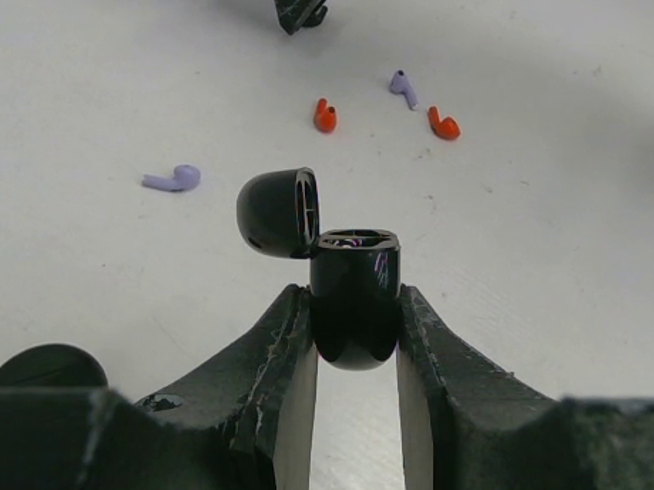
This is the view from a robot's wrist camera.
**What's the depth to the spot at (328, 359)?**
12.6cm

**Give the depth of the open charging case at (356, 314) relative to the camera.**
11.9cm

**What's the depth to the spot at (83, 177)?**
33.1cm

**Camera distance of the spot at (543, 242)?**
34.6cm

**In this image, which is closer: the spot at (516, 275) or the spot at (251, 24)?**
the spot at (516, 275)

**What's the camera's distance to the spot at (587, 47)?**
48.7cm

